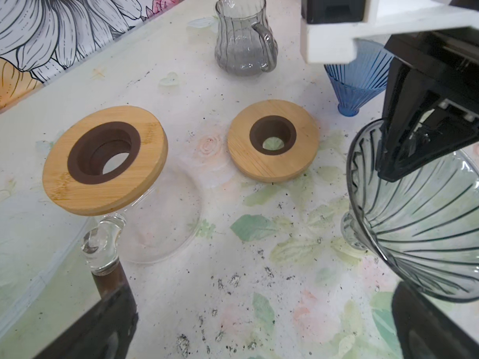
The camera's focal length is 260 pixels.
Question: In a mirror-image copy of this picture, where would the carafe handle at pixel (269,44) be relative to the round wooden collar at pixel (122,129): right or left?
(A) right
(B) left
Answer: B

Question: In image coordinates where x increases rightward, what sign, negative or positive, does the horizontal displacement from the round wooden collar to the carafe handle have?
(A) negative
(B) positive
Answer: B

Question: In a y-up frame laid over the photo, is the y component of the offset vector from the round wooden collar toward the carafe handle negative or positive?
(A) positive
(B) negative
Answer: A

